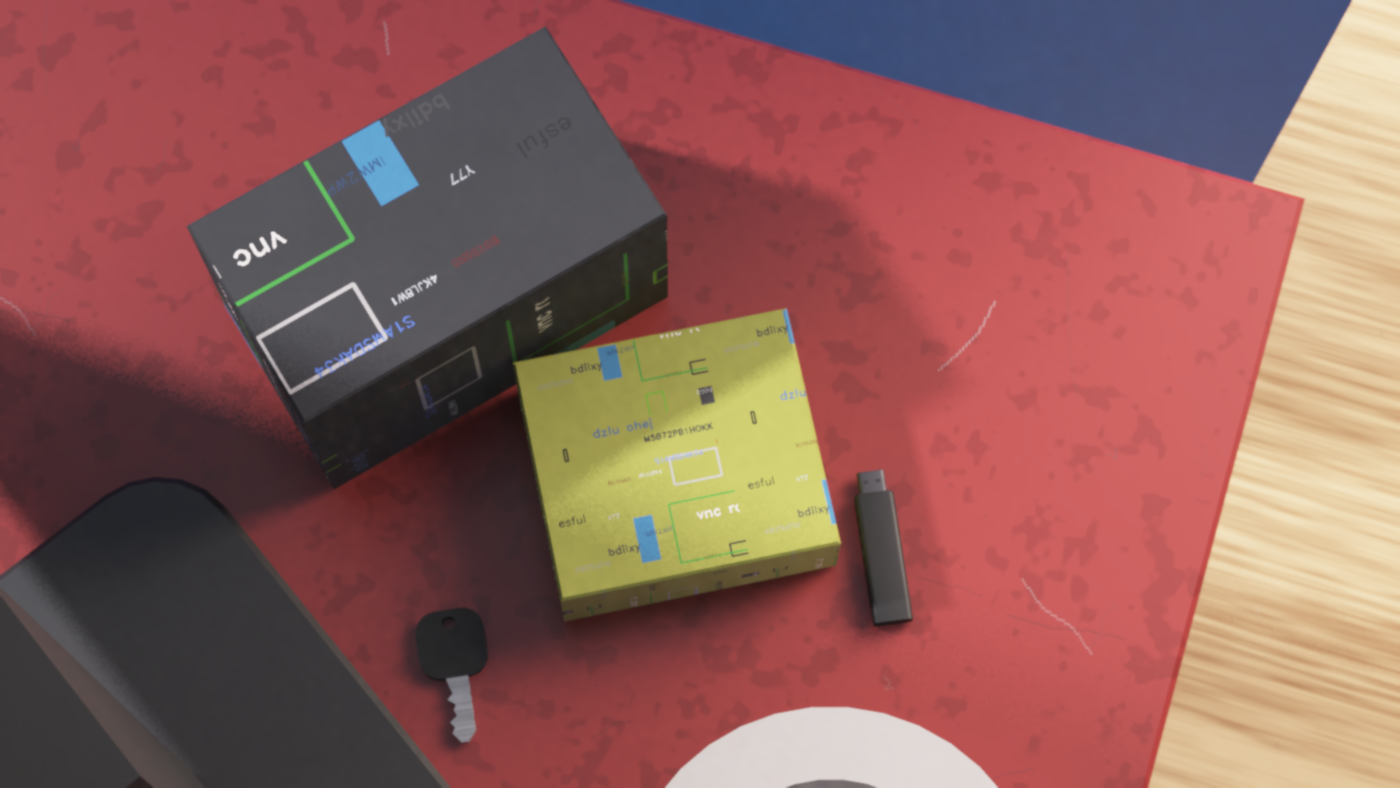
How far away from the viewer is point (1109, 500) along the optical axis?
873 mm

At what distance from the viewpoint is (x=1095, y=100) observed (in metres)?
1.186

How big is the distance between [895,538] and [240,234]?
0.692 feet

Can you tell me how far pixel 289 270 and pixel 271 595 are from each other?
0.336 ft

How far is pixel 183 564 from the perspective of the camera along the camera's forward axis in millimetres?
856

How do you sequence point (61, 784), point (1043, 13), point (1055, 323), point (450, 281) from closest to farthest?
point (61, 784), point (450, 281), point (1055, 323), point (1043, 13)

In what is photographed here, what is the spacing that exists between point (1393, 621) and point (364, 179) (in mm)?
873

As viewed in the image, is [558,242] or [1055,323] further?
[1055,323]

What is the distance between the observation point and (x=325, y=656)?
0.848m

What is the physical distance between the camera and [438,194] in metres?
0.819

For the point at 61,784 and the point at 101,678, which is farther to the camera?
the point at 101,678

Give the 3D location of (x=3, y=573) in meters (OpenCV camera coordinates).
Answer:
(-0.204, 0.053, 0.856)

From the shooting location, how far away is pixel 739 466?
2.772 feet

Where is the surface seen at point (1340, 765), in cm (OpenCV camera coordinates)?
(33.3, 19.3, 151.9)

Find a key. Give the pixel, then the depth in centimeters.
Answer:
(454,659), 85.5 centimeters

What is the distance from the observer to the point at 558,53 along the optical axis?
0.831m

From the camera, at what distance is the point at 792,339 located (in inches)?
33.71

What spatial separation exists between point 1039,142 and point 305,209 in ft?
0.767
